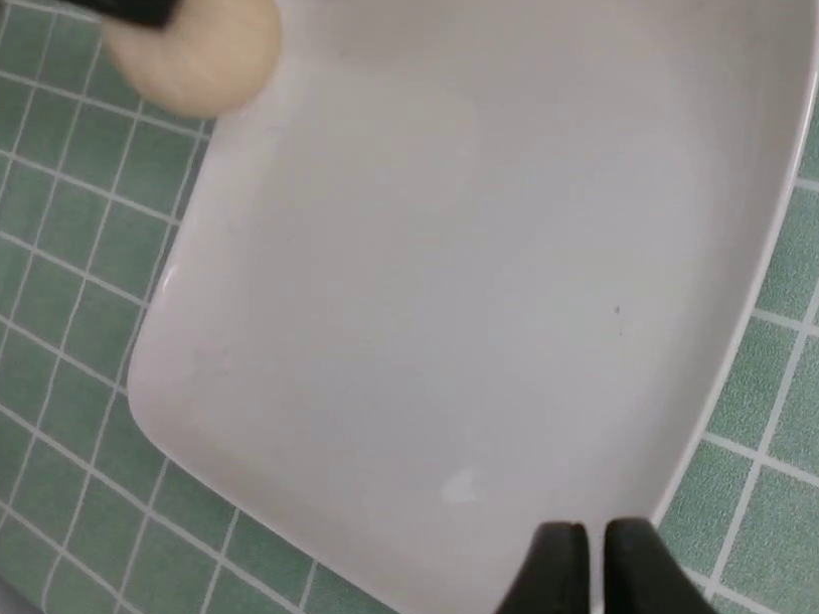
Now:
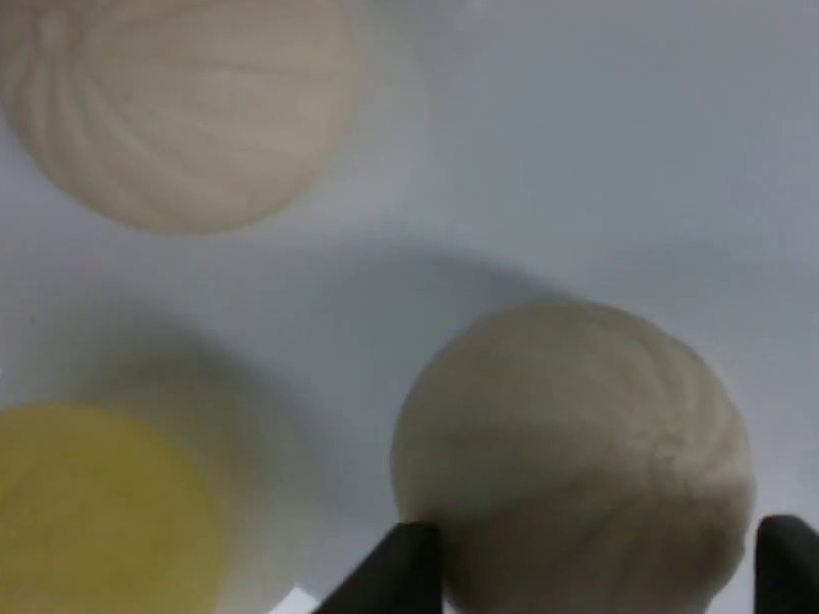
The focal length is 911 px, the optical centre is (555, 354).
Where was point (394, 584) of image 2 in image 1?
on the gripper
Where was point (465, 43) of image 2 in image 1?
[446, 70]
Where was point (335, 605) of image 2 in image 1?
on the gripper
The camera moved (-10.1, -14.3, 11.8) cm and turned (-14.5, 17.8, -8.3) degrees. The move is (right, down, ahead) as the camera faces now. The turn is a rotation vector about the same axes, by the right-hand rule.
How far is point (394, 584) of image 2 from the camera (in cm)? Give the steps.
Same point in image 1: it moves with the camera, so can't triangulate
Depth by eye ≈ 9.7 cm
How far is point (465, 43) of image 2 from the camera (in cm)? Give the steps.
Same point in image 1: (446, 70)
Lens distortion: small
Without the rotation = (446, 70) rotated by (14.5, -17.8, 8.3) degrees = (174, -294)
Disparity in y = -294 - 43 = -337 px
Pixels from centre = -294 - 354 = -648 px
Depth = (focal length × move down - pixels from centre × move ahead) / disparity = (911 × (-14.3) - (-648) × 11.8) / (-337) = (-13027.3 - (-7646.4)) / (-337) = -5380.9 / (-337) = 16.0 cm
